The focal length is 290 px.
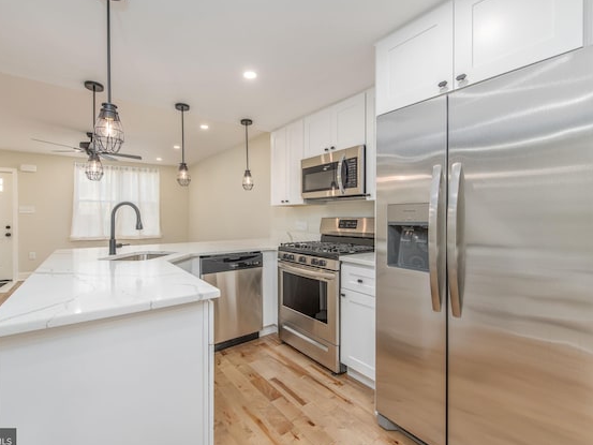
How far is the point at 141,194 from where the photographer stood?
244 inches

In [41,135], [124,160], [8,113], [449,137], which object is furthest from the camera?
[124,160]

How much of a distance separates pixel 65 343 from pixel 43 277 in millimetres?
776

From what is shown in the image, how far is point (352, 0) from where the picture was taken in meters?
1.52

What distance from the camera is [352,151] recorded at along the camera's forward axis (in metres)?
2.53

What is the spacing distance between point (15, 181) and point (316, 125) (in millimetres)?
5664

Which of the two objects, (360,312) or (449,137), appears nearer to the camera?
(449,137)

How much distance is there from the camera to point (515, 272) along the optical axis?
1221 millimetres

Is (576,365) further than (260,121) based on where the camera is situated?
No

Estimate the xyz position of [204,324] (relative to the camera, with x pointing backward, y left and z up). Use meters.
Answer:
(-1.22, 0.39, -0.43)

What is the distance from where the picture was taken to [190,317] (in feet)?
3.89

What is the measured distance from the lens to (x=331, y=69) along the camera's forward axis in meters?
2.19

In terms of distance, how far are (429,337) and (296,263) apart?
1352 millimetres

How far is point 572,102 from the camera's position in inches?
43.1

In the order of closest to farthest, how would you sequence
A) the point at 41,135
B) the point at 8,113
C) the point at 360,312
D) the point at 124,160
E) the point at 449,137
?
the point at 449,137 → the point at 360,312 → the point at 8,113 → the point at 41,135 → the point at 124,160

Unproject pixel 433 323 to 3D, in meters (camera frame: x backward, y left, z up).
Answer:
(-1.48, -0.67, -0.50)

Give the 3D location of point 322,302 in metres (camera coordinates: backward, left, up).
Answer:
(-2.44, -0.21, -0.66)

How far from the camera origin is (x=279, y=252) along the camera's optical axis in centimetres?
289

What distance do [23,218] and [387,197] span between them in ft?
21.4

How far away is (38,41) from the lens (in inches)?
69.8

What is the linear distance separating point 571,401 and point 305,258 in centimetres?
174

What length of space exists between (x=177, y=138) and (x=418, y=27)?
12.6ft

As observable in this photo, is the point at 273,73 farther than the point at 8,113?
No
